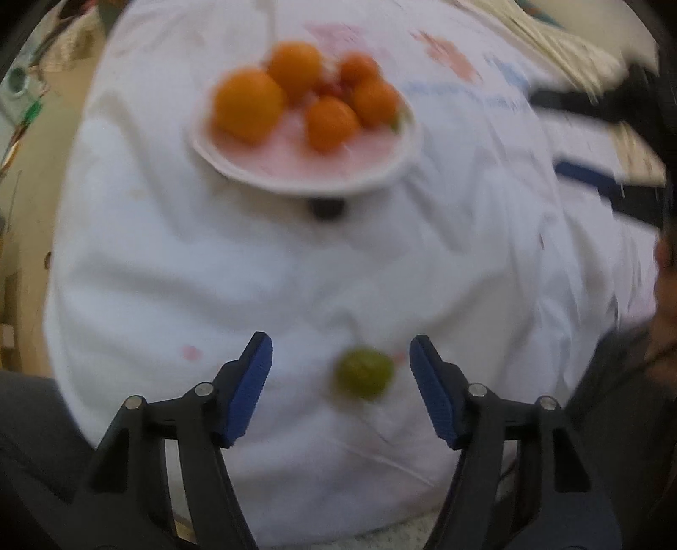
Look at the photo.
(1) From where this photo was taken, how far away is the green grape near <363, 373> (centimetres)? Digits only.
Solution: 13.5
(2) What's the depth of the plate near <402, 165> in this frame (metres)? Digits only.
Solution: 0.175
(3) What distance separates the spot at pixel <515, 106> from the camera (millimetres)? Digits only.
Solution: 274
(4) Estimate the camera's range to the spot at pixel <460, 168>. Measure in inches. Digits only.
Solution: 8.5
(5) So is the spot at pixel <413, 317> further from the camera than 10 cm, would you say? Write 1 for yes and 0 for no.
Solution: 1
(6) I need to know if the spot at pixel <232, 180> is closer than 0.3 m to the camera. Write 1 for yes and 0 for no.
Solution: 1
